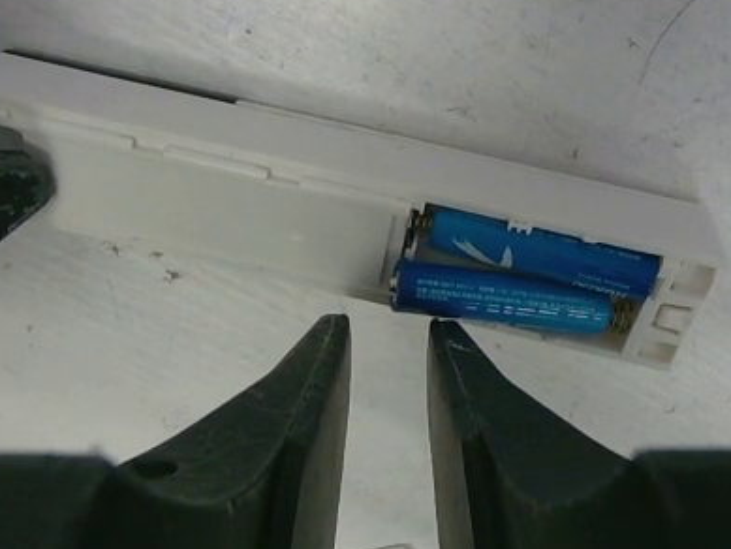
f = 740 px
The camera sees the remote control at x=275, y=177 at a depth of 14 cm.
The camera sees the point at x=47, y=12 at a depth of 15 cm.
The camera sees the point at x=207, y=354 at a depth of 20 cm.
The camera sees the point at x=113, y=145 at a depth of 14 cm.
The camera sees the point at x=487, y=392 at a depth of 10 cm.
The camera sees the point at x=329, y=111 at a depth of 15 cm.
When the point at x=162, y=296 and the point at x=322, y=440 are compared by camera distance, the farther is the point at x=162, y=296.
